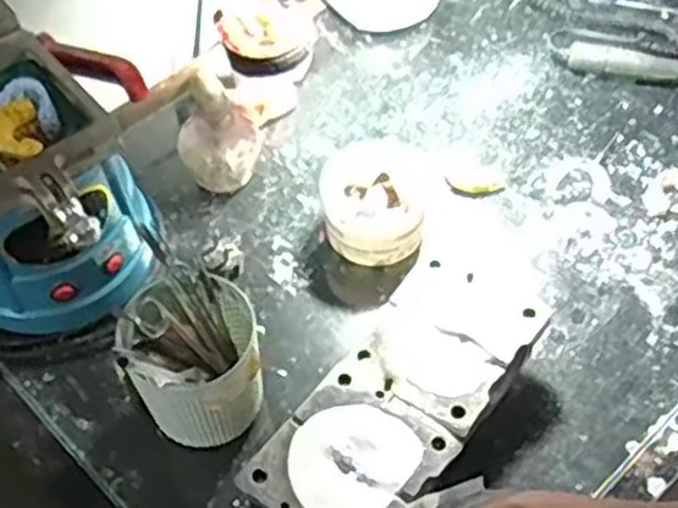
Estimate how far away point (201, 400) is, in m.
0.59
